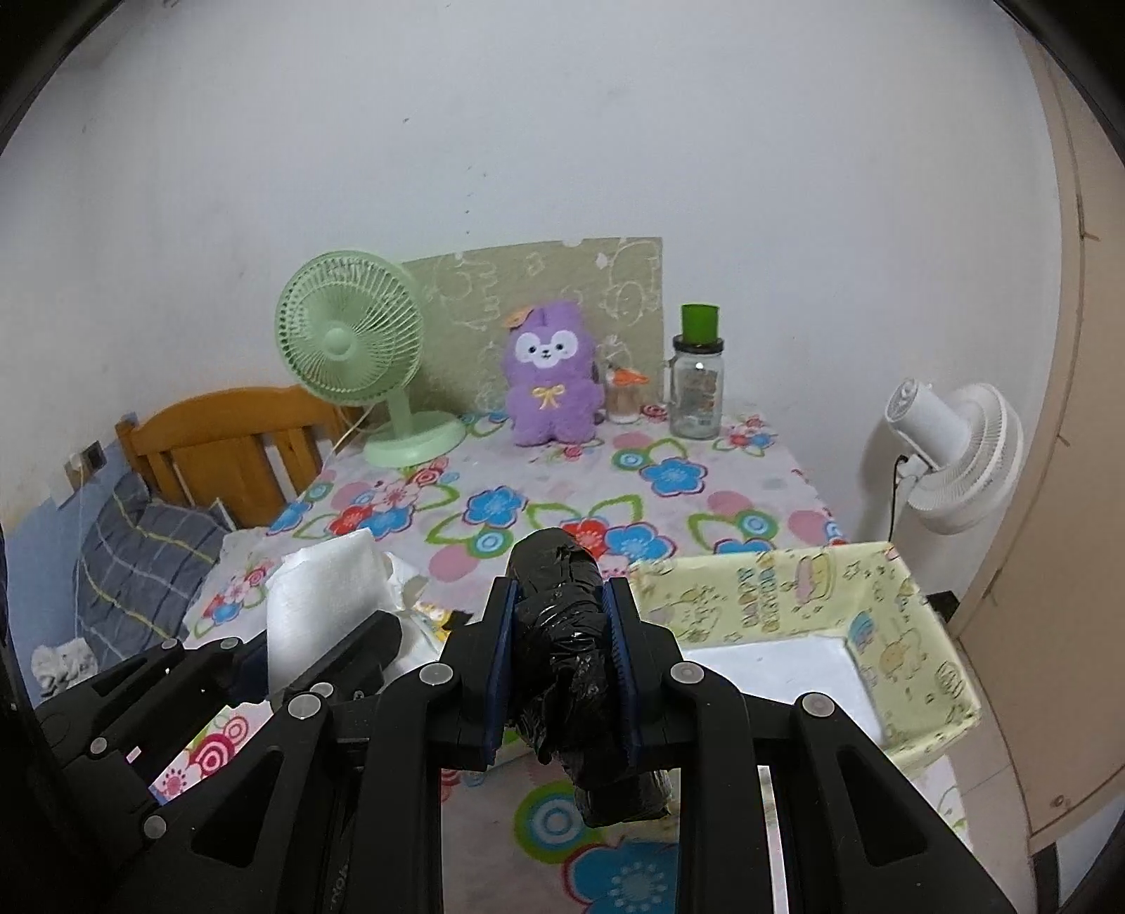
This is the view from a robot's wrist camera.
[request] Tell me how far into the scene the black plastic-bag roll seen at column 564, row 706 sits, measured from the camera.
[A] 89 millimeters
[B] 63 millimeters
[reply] A
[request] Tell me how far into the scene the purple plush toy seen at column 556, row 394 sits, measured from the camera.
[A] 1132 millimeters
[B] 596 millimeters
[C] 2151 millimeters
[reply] B
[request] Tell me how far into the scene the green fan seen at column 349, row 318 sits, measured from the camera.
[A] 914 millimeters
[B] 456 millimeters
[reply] B
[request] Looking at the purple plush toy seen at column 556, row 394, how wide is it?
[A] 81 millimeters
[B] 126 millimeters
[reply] B
